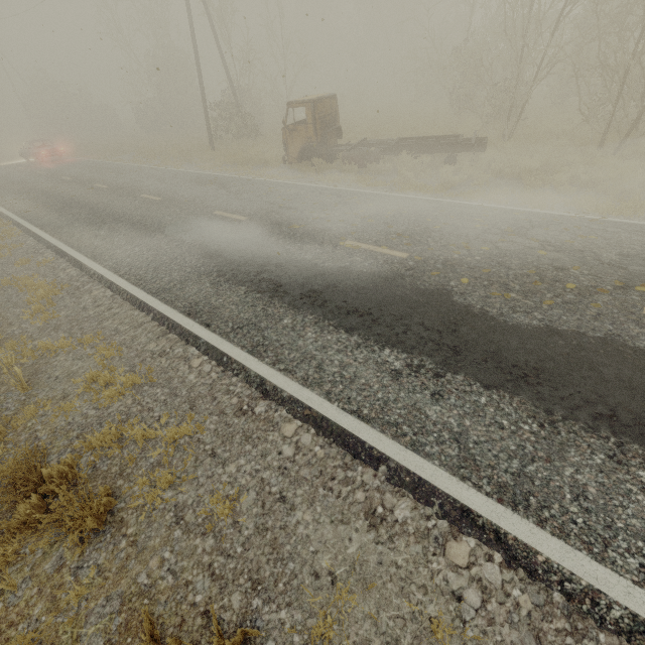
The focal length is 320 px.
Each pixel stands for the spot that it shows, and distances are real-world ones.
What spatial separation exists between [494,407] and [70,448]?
5.02 metres

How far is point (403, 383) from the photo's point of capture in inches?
154

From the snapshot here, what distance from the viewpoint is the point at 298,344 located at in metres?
4.71

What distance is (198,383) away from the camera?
459 cm

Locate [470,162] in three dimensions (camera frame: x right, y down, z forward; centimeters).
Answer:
(568, -614, 1240)

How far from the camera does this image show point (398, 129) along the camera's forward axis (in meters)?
18.8

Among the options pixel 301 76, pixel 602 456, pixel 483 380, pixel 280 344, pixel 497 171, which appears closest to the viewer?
pixel 602 456

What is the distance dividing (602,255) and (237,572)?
7031mm

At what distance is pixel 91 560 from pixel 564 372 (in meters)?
5.22

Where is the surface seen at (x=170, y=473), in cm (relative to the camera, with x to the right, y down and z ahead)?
(-167, 166, 355)

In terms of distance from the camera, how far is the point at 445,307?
4.88 metres

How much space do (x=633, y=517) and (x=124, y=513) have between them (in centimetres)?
456

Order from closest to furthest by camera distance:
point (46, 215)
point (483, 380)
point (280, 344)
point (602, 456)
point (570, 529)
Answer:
point (570, 529), point (602, 456), point (483, 380), point (280, 344), point (46, 215)

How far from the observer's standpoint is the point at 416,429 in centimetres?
343

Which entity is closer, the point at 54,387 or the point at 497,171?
the point at 54,387

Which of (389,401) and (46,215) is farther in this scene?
(46,215)

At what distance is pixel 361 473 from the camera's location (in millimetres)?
3287

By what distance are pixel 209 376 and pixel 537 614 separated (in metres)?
4.16

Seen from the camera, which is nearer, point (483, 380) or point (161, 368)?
point (483, 380)

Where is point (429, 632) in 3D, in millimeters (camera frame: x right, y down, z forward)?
(779, 2248, 2340)

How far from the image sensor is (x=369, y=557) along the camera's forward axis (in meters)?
2.74

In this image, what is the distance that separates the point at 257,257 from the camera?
7.04 metres
